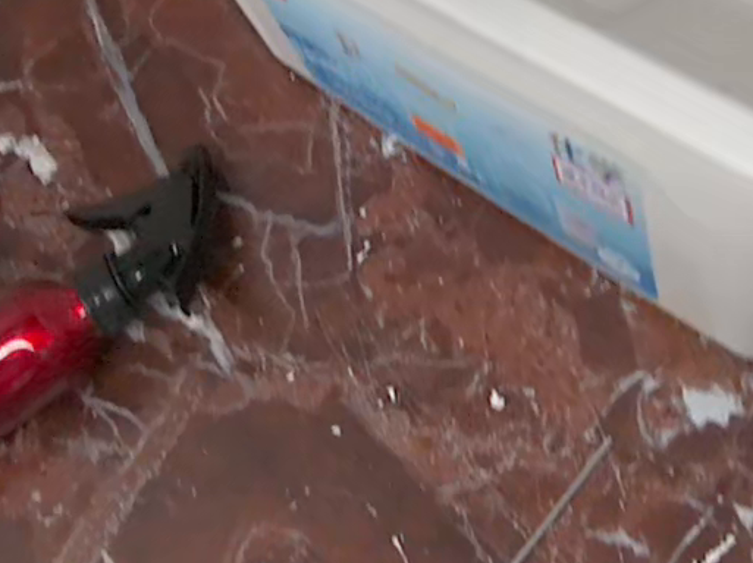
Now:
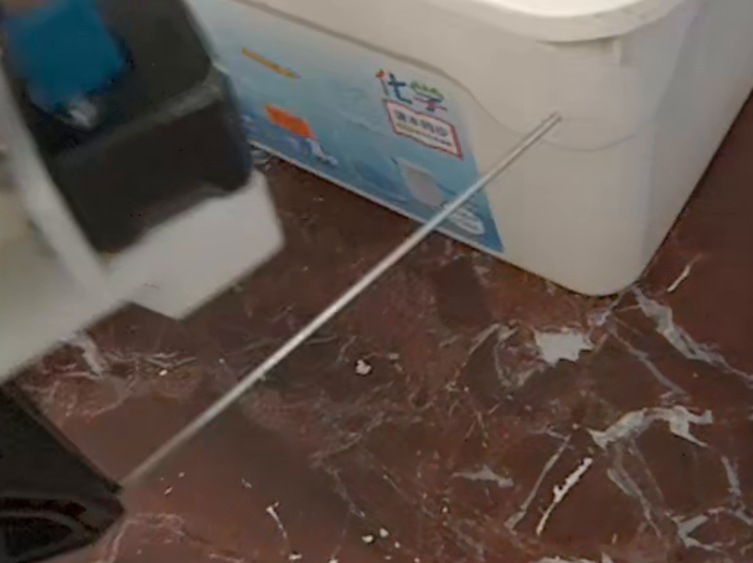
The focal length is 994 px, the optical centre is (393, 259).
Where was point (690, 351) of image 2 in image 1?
out of view
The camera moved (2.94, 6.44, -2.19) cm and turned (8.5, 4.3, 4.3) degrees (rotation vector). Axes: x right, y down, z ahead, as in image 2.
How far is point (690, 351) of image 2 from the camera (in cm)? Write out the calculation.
In image 1: out of view, so can't triangulate
Depth by eye ≈ 36.6 cm
